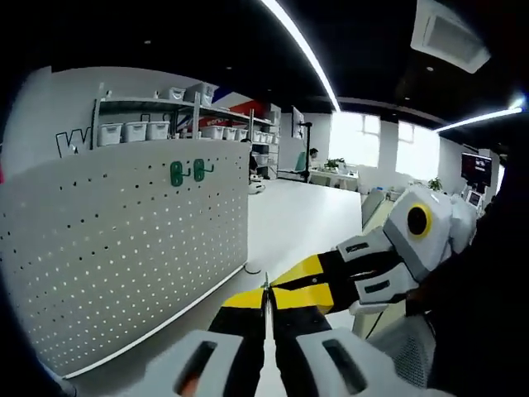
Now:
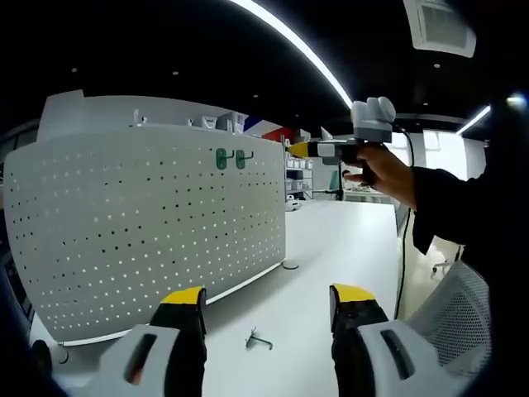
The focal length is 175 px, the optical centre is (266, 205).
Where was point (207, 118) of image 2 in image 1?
[174, 90]
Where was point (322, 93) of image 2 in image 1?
[299, 70]
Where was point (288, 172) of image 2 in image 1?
[253, 146]
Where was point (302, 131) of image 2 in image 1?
[272, 105]
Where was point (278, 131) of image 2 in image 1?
[248, 105]
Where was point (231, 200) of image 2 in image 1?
[189, 218]
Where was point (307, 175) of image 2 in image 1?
[273, 150]
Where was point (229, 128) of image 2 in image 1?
[197, 100]
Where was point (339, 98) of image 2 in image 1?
[317, 80]
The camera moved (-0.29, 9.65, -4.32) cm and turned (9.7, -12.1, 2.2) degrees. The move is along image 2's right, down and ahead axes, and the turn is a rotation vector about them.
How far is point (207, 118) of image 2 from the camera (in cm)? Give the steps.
Match in image 1: (174, 90)
Lens distortion: too large to triangulate
Estimated depth ≈ 238.3 cm
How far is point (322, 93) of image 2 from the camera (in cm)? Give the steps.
Match in image 1: (299, 70)
Lens distortion: too large to triangulate
Estimated depth ≈ 311.9 cm
